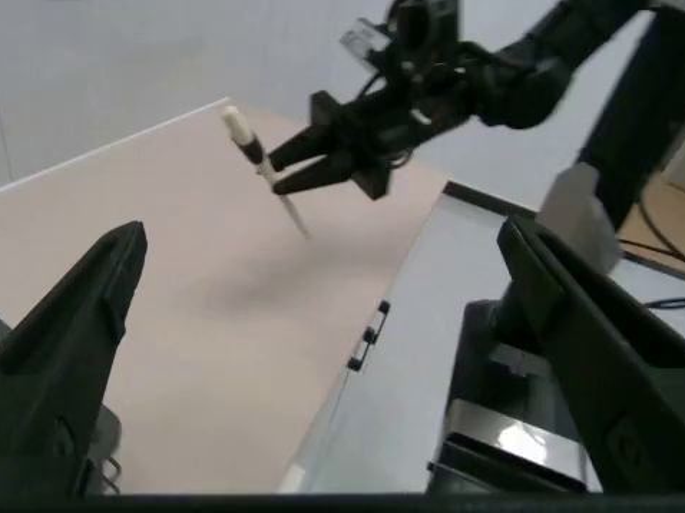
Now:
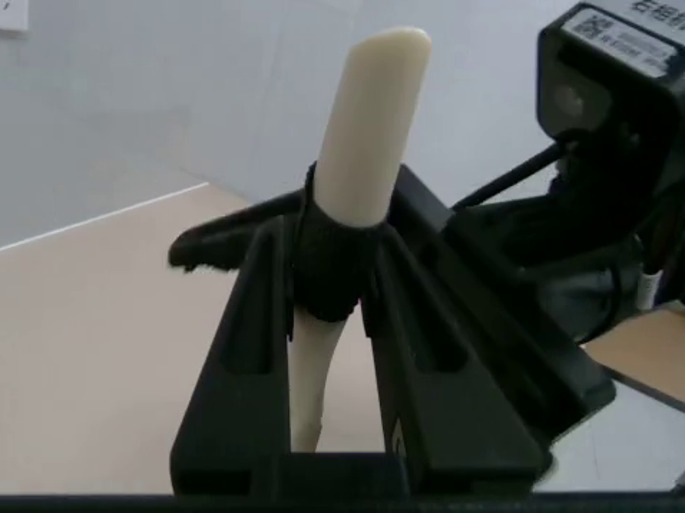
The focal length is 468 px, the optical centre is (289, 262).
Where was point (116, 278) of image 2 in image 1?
[178, 168]
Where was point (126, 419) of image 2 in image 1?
[203, 241]
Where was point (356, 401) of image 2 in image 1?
[352, 232]
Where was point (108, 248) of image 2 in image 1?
[167, 150]
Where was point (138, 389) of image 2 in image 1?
[207, 227]
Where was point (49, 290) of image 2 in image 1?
[136, 177]
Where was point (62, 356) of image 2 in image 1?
[156, 212]
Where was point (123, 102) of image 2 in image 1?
[164, 36]
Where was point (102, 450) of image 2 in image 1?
[193, 255]
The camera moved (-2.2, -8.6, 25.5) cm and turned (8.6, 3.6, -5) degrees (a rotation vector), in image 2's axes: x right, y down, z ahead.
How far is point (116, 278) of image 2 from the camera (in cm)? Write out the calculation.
Same point in image 1: (178, 168)
Lens distortion: small
Without the rotation = (178, 168) rotated by (-8.6, -3.6, 5) degrees = (155, 228)
Parallax in y = 228 - 278 = -50 px
Pixels from centre = 228 - 262 = -34 px
Depth = (focal length × move down - pixels from centre × move ahead) / parallax = (468 × (-8.6) - (-34) × 25.5) / (-50) = (-4024.8 - (-867)) / (-50) = -3157.8 / (-50) = 63.2 cm
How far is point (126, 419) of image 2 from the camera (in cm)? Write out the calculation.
Same point in image 1: (203, 241)
Lens distortion: small
Without the rotation = (203, 241) rotated by (-8.6, -3.6, 5) degrees = (171, 303)
Parallax in y = 303 - 419 = -116 px
Pixels from centre = 303 - 262 = 41 px
Depth = (focal length × move down - pixels from centre × move ahead) / parallax = (468 × (-8.6) - 41 × 25.5) / (-116) = (-4024.8 - 1045.5) / (-116) = -5070.3 / (-116) = 43.7 cm
